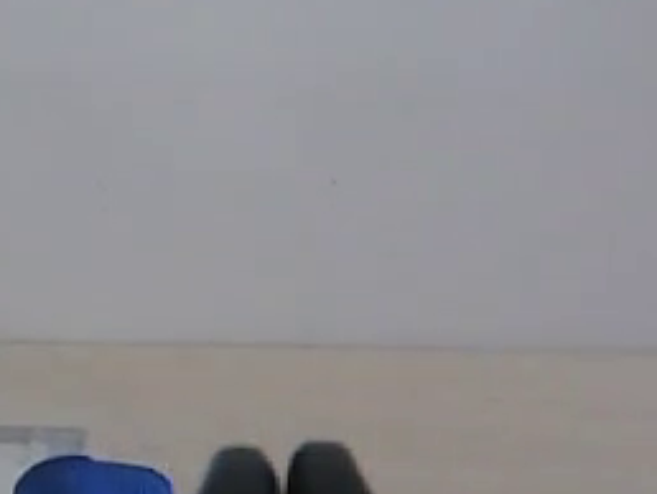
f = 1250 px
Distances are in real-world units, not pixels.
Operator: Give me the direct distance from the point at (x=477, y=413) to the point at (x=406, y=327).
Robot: 80 mm.
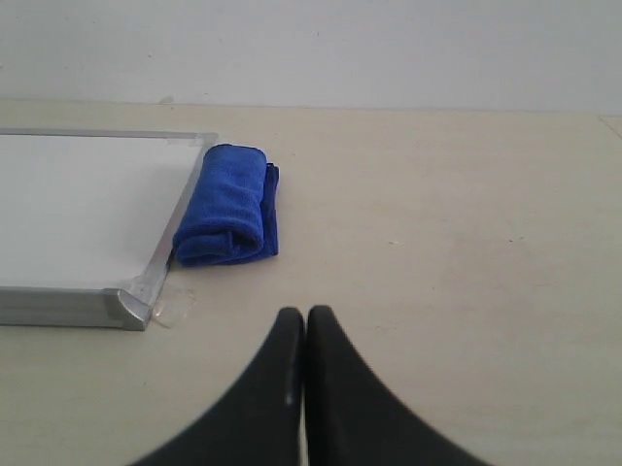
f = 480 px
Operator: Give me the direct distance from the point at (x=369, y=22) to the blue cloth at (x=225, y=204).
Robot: 324 mm.
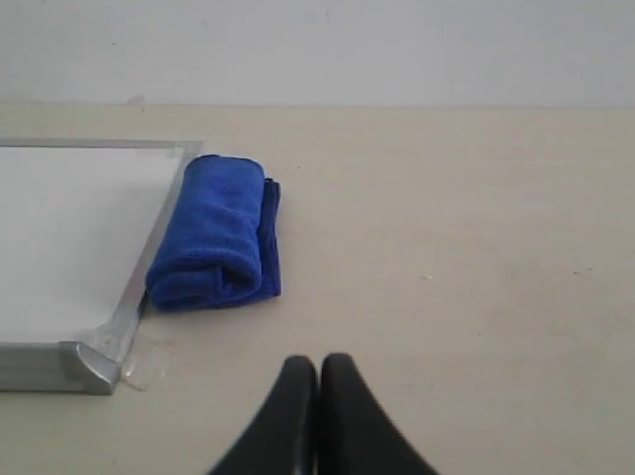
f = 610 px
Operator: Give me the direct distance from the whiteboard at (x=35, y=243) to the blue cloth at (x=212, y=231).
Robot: 149 mm.
